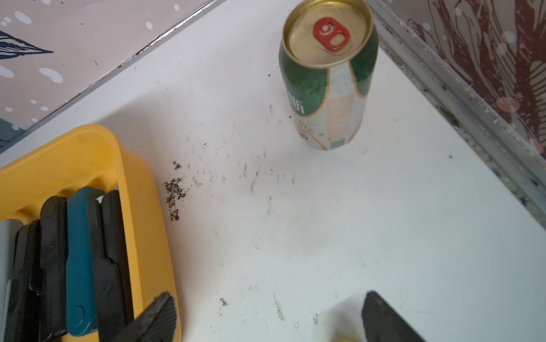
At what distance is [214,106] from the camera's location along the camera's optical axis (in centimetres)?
29.0

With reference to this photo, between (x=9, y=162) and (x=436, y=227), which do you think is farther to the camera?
(x=9, y=162)

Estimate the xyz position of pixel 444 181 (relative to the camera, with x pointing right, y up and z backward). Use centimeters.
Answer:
(15.3, -0.9, -21.0)

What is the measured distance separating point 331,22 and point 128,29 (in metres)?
0.35

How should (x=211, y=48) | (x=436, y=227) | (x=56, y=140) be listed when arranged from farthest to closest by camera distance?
(x=211, y=48), (x=56, y=140), (x=436, y=227)

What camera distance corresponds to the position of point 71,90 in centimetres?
37.6

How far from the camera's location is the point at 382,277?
200 mm

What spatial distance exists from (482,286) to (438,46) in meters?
0.25

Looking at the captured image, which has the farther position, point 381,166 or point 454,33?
point 454,33

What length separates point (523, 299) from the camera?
176mm

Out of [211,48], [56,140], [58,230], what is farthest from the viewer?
[211,48]

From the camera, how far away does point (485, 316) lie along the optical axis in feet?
0.59

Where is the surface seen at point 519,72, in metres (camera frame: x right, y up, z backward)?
(0.223, 0.083, -0.213)

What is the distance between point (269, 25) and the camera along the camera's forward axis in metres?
0.31

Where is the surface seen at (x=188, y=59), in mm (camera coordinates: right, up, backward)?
(-119, 145, -323)

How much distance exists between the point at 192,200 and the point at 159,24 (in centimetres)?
28.1

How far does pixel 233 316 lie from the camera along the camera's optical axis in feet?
0.71

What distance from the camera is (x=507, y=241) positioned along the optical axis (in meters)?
0.19

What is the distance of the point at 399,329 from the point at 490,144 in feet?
0.81

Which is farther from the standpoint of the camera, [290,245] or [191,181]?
[191,181]

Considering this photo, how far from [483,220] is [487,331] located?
78 mm

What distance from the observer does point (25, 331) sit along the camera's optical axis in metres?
0.22

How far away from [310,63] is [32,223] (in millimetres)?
343
